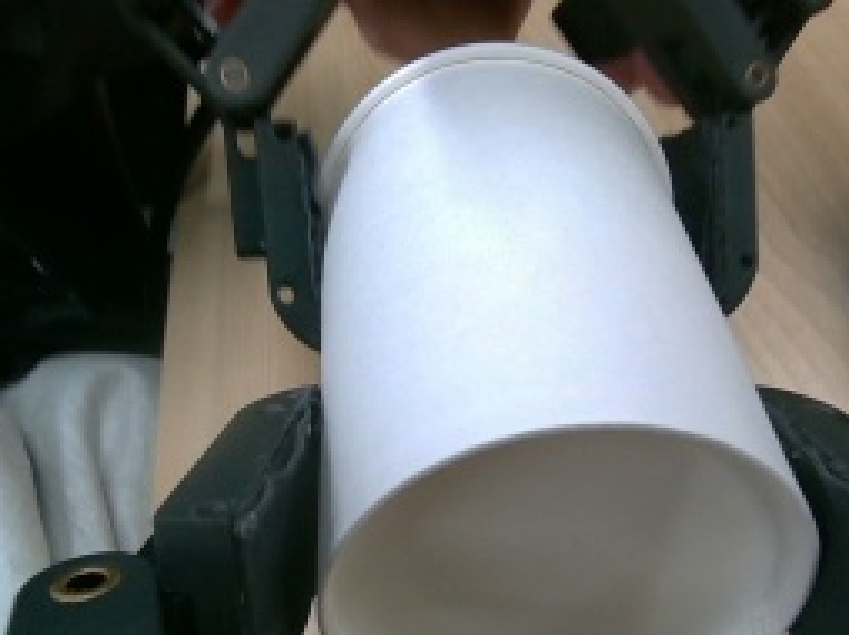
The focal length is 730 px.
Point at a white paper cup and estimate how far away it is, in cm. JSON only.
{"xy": [569, 543], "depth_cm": 7.7}
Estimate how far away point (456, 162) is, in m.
0.09
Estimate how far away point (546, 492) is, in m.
0.07
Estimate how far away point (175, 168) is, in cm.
37.3
